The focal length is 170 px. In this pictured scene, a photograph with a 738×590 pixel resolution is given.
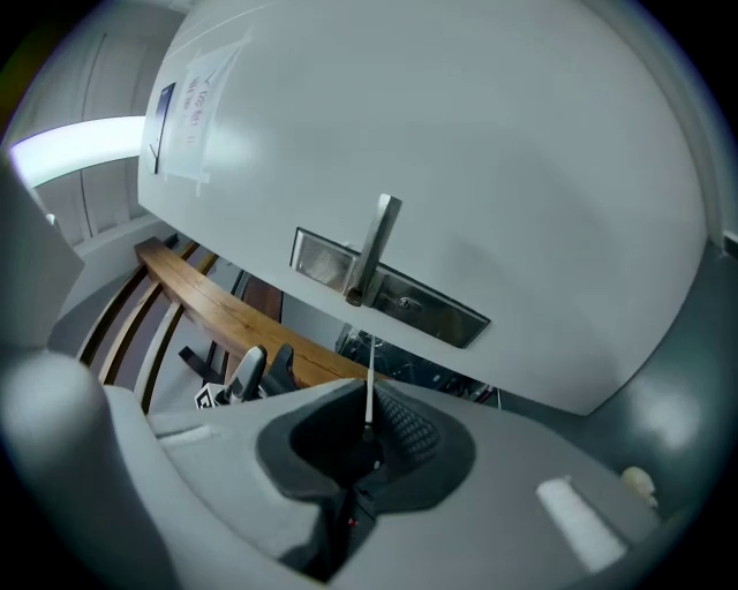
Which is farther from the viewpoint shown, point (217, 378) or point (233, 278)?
point (233, 278)

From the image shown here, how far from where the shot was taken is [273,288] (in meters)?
0.896

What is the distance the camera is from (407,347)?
0.941 ft

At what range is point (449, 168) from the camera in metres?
0.165

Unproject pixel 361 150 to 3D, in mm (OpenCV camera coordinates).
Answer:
(-11, -172, 175)

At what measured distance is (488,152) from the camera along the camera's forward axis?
14.4 centimetres

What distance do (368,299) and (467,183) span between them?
197mm

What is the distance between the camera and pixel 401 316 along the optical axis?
0.253m

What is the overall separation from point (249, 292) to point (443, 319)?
0.935 m

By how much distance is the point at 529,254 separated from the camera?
0.181m

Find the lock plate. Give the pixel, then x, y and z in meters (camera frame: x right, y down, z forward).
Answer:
[392,292], at (0.031, -0.001, 0.239)

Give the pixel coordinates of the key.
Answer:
(369, 386)

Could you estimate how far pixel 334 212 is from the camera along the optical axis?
8.55 inches

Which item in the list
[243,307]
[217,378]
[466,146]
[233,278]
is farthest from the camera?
[233,278]

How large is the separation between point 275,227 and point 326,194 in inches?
4.11

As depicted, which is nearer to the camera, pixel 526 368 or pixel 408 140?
pixel 408 140

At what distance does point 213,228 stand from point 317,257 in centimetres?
26.0

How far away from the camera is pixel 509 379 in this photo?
0.267 meters

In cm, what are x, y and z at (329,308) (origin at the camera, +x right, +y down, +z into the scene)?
(-7.0, 2.6, 29.2)
